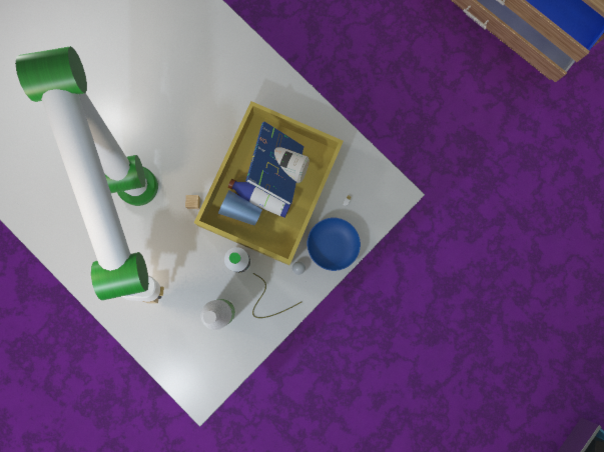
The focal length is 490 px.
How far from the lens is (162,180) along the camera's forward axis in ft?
4.910

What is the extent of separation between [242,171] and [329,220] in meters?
0.304

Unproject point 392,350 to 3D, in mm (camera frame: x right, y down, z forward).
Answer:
(398, 551, 2179)

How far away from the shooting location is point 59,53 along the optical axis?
932mm

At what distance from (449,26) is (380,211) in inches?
53.53

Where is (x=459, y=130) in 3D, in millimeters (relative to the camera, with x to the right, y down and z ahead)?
(743, -452, 2327)

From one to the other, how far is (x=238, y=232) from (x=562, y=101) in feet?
5.926

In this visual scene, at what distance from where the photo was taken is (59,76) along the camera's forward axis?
930 millimetres

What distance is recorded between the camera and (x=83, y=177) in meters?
0.996

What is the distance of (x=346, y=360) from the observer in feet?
7.095

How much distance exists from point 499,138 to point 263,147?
4.684 ft

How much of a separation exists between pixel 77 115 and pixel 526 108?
6.835 ft

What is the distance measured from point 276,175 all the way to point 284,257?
26.2cm

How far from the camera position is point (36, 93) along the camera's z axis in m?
0.944

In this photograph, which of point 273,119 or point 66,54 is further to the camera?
point 273,119

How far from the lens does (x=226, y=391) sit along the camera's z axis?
1.427 metres

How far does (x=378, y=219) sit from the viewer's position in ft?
4.973

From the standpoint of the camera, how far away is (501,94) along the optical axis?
7.749 ft

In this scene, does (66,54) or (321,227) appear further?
(321,227)

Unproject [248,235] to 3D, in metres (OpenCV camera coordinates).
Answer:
(-0.160, 0.029, 1.486)
